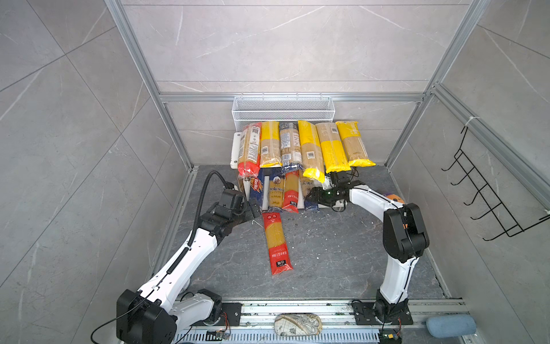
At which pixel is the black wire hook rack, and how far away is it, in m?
(510, 227), 0.594 m
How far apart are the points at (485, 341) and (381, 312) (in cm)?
39.2
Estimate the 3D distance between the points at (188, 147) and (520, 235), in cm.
135.8
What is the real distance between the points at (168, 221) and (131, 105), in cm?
55.7
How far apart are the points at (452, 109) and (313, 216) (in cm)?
69.4
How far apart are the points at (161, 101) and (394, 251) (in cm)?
106.5
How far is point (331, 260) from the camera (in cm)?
87.6
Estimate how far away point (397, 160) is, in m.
1.214
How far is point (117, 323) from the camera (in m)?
0.404
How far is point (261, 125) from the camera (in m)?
0.861
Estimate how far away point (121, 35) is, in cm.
74.1
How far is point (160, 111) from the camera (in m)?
0.964
